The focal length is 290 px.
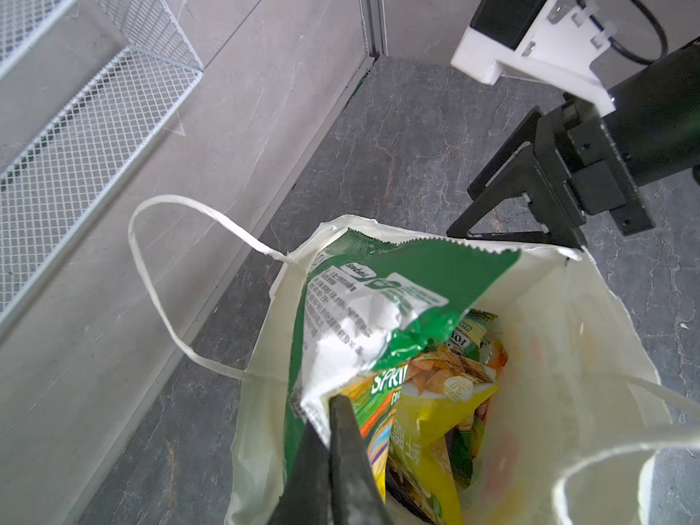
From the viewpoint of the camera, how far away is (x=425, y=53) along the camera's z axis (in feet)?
2.036

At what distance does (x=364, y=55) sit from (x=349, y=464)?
2.423 feet

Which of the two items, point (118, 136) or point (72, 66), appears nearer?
point (118, 136)

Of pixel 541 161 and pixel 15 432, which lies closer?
pixel 541 161

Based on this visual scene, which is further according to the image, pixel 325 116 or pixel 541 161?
pixel 325 116

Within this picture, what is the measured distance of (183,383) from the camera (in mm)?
448

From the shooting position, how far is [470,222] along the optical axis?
213mm

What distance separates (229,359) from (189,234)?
0.188m

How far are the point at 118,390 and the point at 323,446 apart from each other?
503 mm

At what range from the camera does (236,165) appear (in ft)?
1.472

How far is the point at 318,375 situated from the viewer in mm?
80

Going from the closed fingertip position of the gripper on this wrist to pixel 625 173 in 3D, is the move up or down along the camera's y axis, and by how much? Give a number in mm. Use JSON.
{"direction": "up", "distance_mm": 88}

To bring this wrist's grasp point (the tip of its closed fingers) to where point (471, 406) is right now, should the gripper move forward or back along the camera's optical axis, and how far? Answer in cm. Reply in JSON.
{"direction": "forward", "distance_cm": 12.9}

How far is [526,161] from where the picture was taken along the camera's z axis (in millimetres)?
168

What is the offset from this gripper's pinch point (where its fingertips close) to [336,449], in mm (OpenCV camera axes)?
(3, -5, -25)

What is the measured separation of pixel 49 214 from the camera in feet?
0.664

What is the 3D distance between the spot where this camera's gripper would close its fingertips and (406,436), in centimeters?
16.7

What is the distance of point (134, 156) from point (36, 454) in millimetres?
405

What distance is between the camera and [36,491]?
373mm

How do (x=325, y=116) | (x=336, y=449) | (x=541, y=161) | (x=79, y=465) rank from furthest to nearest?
(x=325, y=116)
(x=79, y=465)
(x=541, y=161)
(x=336, y=449)

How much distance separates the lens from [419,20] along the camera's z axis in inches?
22.47

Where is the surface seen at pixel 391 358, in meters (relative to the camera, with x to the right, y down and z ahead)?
(0.011, 0.025, 0.085)

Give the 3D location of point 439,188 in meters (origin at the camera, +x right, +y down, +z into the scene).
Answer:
(0.142, -0.113, 0.481)

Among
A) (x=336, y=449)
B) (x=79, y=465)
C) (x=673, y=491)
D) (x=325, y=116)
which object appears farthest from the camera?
(x=325, y=116)

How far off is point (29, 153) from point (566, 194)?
0.404 meters

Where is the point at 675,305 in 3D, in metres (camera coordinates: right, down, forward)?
(0.378, 0.046, 0.371)

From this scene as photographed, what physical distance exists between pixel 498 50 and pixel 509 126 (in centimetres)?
37.8
